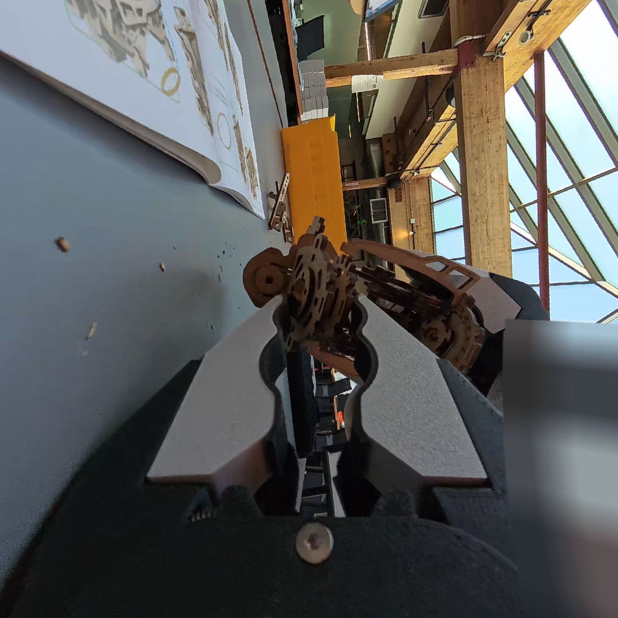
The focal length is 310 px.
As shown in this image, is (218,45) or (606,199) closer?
(218,45)

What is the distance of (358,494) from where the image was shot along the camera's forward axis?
0.672 ft

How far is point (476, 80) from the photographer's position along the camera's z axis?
425.8cm

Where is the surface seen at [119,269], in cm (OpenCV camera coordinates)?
(-5.3, -1.1, 9.1)

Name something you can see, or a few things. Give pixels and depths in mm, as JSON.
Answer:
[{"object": "open instruction booklet", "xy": [113, 33], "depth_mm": 86}, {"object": "wooden model", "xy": [314, 287], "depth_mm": 129}, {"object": "yellow box", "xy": [314, 178], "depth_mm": 599}, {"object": "grey table", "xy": [52, 315], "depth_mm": 68}]

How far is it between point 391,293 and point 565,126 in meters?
6.645

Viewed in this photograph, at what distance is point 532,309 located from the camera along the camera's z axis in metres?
0.197

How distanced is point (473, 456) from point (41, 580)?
3.14 inches

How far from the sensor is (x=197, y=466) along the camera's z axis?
6.5 centimetres

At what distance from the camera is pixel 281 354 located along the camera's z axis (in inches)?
4.39

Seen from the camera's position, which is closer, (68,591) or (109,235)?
(68,591)

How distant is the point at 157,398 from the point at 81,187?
0.056 metres

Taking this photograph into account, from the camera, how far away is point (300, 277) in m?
0.132

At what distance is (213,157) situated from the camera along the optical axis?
0.135 metres

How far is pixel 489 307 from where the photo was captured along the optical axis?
183 millimetres

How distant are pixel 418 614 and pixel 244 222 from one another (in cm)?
23.8

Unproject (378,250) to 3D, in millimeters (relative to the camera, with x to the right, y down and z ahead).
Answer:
(35, -29, 155)

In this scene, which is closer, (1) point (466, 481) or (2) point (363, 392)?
(1) point (466, 481)
